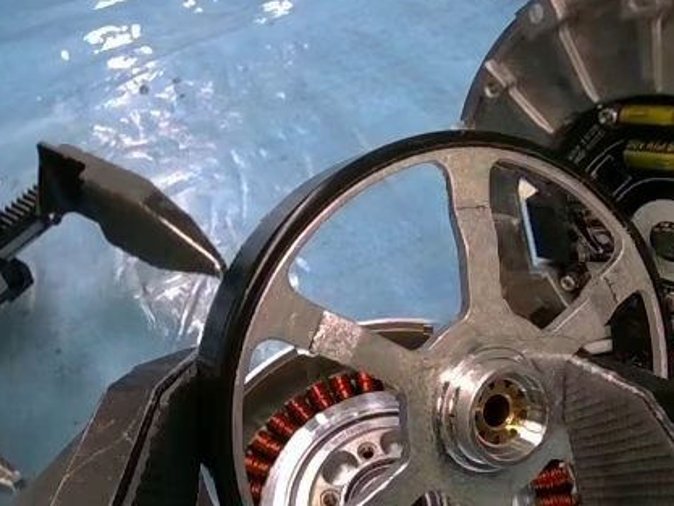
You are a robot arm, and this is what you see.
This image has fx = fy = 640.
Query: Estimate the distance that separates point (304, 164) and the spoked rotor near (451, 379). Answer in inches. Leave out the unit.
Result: 8.1
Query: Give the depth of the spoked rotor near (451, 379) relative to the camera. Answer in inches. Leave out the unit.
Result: 3.6
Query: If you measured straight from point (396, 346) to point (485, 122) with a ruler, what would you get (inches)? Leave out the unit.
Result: 2.5
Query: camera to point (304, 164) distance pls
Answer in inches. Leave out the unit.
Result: 11.3
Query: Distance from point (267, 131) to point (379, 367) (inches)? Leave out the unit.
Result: 9.3
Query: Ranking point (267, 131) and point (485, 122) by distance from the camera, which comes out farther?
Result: point (267, 131)
